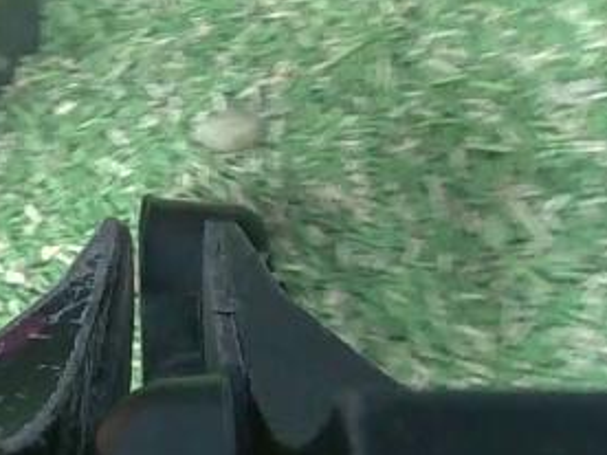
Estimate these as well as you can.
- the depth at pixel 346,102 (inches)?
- 10 inches.
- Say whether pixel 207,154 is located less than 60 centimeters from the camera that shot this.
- Yes.
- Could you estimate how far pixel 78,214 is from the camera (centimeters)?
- 26 centimeters.
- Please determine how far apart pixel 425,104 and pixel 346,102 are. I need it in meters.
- 0.02 meters.
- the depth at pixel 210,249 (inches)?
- 5 inches.
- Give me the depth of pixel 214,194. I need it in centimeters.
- 24 centimeters.
